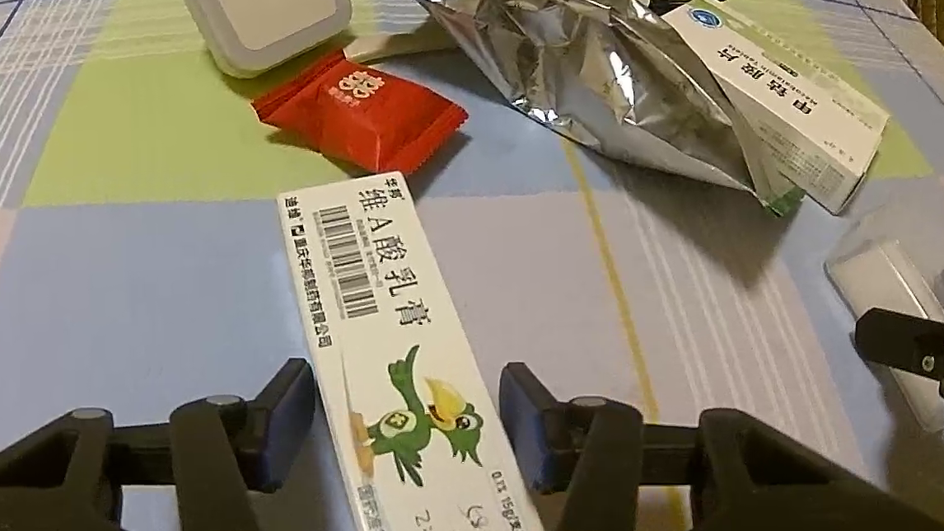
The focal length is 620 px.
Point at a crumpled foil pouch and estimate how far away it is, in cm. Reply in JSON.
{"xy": [594, 63], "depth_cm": 20.6}
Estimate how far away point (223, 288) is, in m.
0.19
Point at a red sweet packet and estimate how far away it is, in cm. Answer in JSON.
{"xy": [360, 105], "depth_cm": 21.2}
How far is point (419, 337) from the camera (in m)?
0.15
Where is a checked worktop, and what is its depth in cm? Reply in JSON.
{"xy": [93, 229], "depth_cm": 20.2}
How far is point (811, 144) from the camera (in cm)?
21.4
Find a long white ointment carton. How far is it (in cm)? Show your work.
Pixel: (397, 350)
Endpoints: (323, 408), (472, 349)
Size in pixels = sqrt((472 - 323)^2 + (408 - 349)^2) = 160 px
Real size ≈ 3.9 cm
Depth = focal length * real size / size in pixels = 620 * 3.9 / 160 = 15.1 cm
